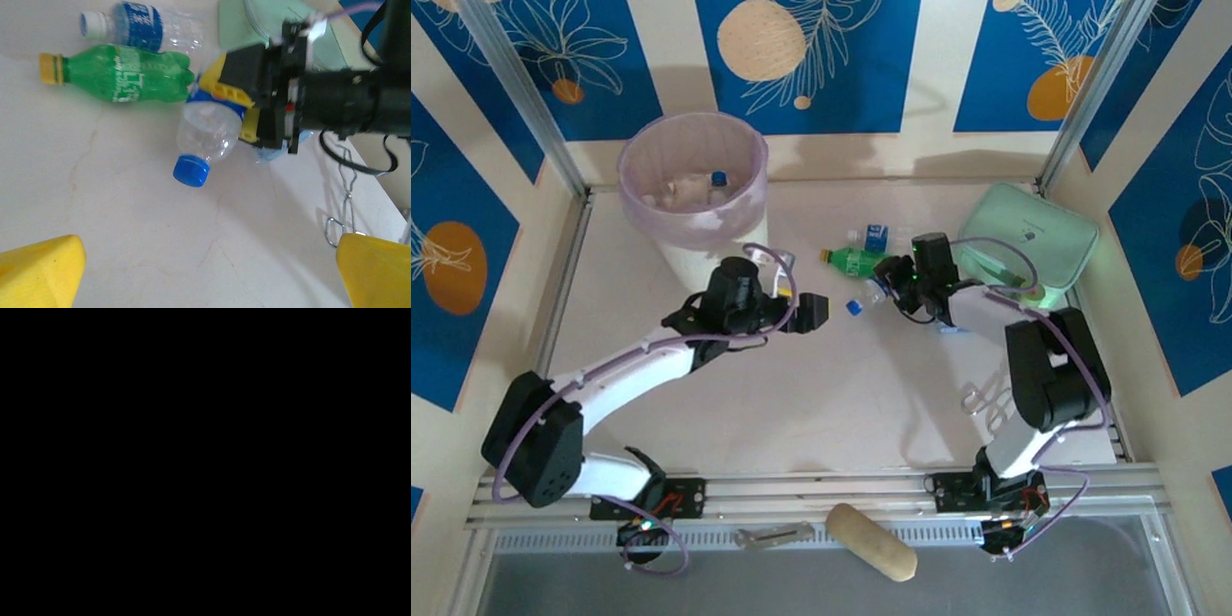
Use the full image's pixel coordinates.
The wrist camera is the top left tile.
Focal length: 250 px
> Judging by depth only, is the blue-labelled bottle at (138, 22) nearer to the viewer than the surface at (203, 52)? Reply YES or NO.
YES
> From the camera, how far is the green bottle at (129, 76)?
26.4 cm
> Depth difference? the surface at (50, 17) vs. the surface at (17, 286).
24.4 cm
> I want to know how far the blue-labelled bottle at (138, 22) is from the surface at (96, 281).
27.8 cm
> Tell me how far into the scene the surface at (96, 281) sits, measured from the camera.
21.6 cm
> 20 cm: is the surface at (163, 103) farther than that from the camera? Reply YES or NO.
YES
